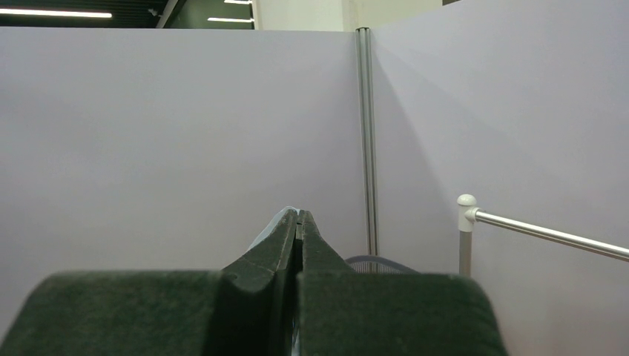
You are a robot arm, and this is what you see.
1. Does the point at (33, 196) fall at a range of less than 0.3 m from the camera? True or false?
False
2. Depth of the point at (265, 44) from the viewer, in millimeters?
About 814 mm.
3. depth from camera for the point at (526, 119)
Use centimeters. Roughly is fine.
The depth is 63 cm.
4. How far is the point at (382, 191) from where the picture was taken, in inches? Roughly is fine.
Around 41 in.
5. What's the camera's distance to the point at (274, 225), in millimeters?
895 mm from the camera.
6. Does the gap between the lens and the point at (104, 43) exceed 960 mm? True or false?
False
